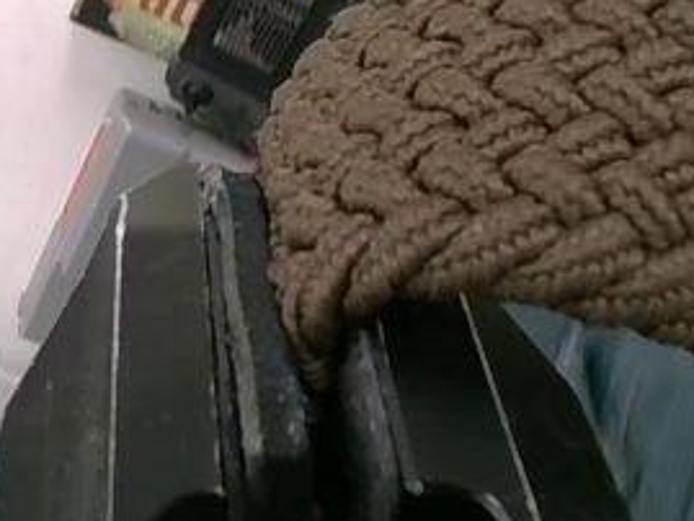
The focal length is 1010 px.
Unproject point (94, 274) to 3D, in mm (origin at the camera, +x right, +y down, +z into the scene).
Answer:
(-18, 1, 70)

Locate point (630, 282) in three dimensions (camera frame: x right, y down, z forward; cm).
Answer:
(1.7, 0.1, 6.6)

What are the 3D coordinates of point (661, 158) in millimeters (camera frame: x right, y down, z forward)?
(20, -7, 68)

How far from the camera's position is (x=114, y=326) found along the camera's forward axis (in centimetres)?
6.5

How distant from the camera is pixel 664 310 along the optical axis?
0.220 ft

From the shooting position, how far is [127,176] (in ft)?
2.103

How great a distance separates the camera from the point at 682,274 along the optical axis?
66 millimetres

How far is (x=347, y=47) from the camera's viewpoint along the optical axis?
0.077 m

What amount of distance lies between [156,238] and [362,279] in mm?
16

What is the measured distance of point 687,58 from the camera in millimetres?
70

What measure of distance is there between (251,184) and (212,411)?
0.024 m

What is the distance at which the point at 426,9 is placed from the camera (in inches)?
2.94

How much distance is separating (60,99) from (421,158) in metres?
0.715

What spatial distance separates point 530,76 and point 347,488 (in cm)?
3.0

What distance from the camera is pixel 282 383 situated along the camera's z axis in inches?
2.52

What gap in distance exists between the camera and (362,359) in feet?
0.213
